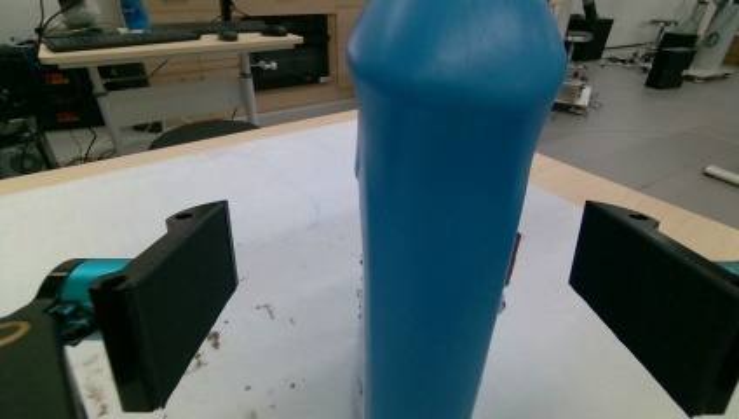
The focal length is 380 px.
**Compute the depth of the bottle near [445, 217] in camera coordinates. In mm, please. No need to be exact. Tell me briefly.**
Approximately 84 mm.

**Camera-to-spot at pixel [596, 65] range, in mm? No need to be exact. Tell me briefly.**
4195 mm or so.

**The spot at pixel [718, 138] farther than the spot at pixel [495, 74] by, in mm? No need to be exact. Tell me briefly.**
2257 mm farther.

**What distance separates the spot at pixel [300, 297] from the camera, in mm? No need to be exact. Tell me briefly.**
Depth: 237 mm.

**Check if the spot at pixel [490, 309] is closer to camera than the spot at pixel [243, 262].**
yes

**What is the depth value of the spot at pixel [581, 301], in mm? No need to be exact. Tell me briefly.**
Close to 240 mm.

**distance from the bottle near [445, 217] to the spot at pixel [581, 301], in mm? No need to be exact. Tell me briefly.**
It comes to 205 mm.

